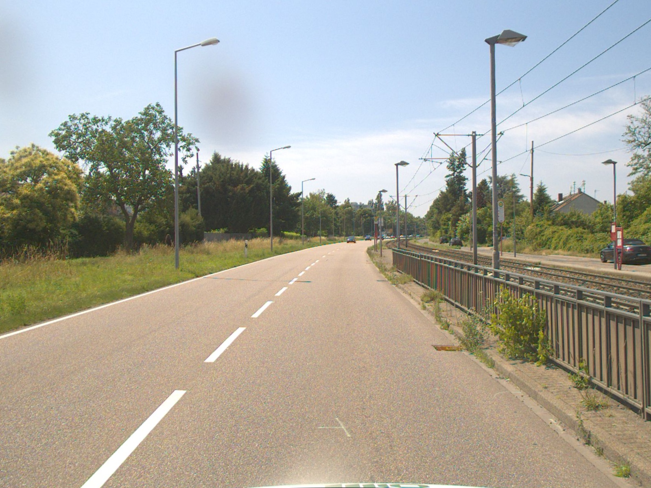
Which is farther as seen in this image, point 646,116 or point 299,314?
point 646,116

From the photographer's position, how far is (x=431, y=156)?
37.8 m

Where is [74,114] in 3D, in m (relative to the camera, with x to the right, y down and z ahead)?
(-17.07, -8.43, 45.05)

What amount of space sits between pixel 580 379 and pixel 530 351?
4.84 feet

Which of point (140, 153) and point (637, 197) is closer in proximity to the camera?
point (140, 153)

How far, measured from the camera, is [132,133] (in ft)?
144

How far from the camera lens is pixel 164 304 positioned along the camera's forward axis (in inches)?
564

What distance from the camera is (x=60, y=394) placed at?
6.33 metres

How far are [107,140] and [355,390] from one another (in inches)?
1527

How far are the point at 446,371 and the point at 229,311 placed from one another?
650cm

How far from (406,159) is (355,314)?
17037 mm

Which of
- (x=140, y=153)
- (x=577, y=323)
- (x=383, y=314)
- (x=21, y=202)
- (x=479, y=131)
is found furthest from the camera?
(x=140, y=153)

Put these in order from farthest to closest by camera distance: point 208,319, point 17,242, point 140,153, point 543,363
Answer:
point 140,153 > point 17,242 > point 208,319 > point 543,363

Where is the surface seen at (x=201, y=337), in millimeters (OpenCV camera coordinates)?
(-1834, 1318, 9758)

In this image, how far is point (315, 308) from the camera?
542 inches

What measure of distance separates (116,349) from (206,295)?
7.81m

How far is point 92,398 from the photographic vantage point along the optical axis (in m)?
6.16

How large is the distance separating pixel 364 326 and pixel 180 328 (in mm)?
3057

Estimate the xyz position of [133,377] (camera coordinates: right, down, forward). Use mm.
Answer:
(-2035, 1357, 7041)

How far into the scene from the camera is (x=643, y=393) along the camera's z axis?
536cm

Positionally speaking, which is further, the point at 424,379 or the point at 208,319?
the point at 208,319

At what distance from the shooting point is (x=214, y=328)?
35.2 ft

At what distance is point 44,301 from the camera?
14773 mm
